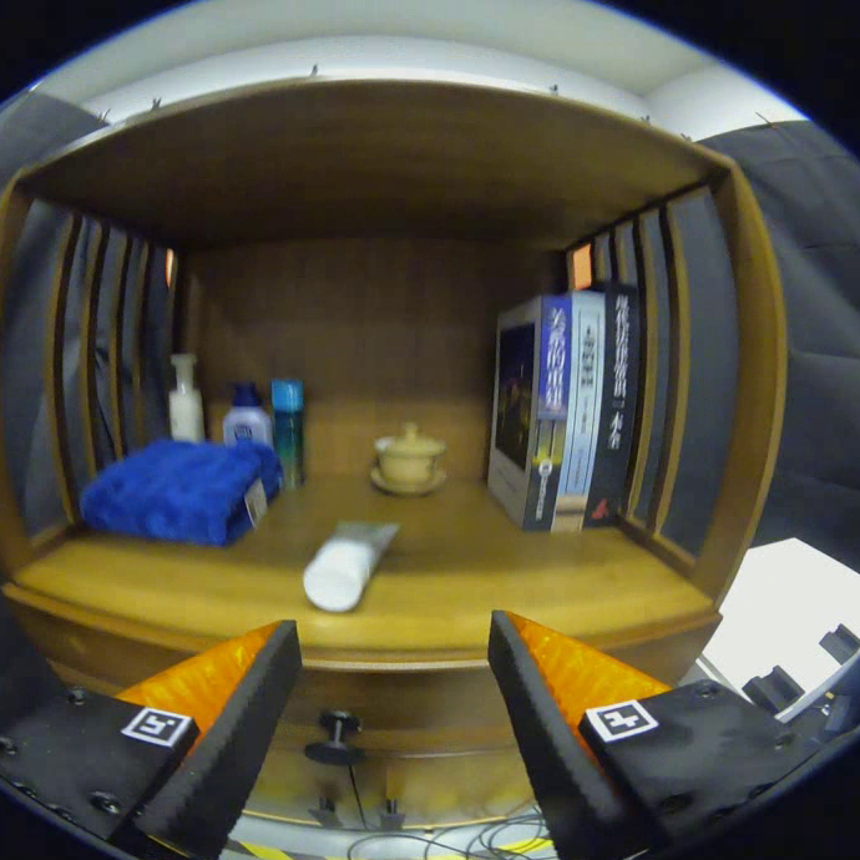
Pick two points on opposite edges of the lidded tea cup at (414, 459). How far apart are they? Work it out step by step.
True size ≈ 8.6 cm
Edges: (374, 459), (443, 459)
Size in pixels = 443 - 374 = 69 px
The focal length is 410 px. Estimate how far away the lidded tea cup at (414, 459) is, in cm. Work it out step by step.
Depth = focal length × true size / size in pixels = 410 × 8.6 / 69 = 51.1 cm
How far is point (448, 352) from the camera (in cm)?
56.1
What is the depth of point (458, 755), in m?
0.234
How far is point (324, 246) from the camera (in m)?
0.515
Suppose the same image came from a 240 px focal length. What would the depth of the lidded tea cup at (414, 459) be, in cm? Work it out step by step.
Depth = focal length × true size / size in pixels = 240 × 8.6 / 69 = 29.9 cm
